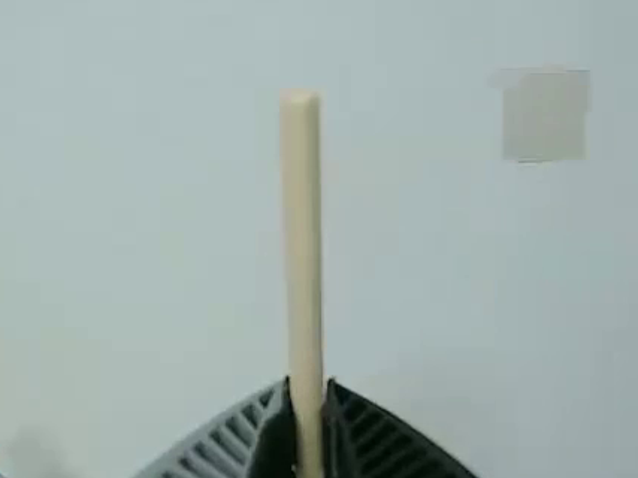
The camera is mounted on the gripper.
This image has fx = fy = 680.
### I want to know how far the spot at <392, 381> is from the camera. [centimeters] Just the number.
49.4

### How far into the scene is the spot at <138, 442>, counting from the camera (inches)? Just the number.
19.3

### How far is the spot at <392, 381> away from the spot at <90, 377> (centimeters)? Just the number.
21.4

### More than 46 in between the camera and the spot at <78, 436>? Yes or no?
No.

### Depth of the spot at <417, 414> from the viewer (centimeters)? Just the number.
50.5

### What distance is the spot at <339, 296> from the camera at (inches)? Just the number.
18.4

